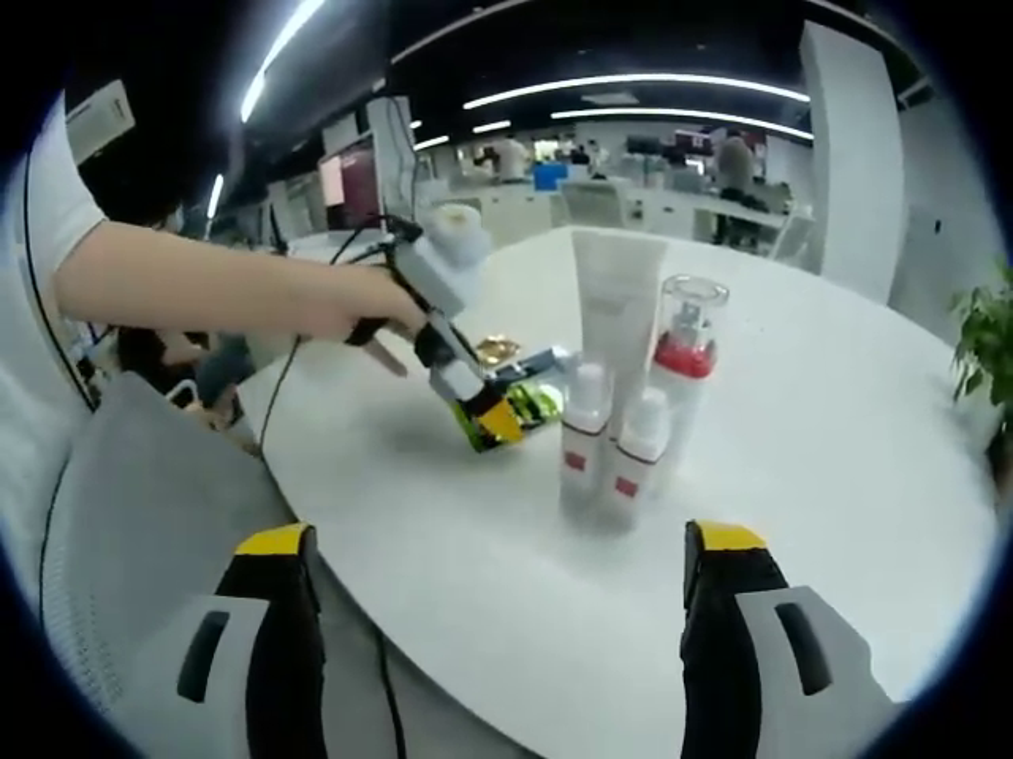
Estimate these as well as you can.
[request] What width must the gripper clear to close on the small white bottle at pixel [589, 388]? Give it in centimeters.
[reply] 2.6
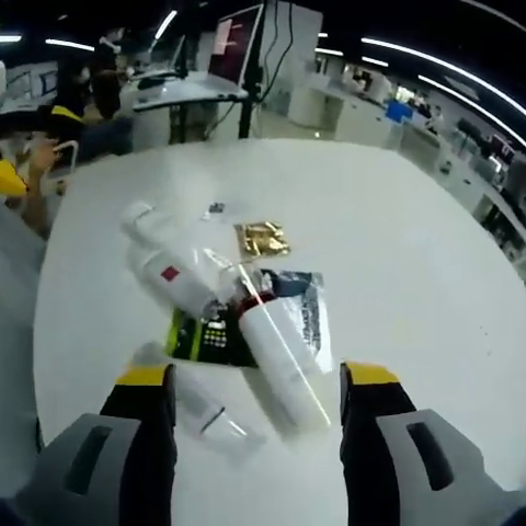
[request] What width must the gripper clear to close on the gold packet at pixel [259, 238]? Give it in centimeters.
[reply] 6.2
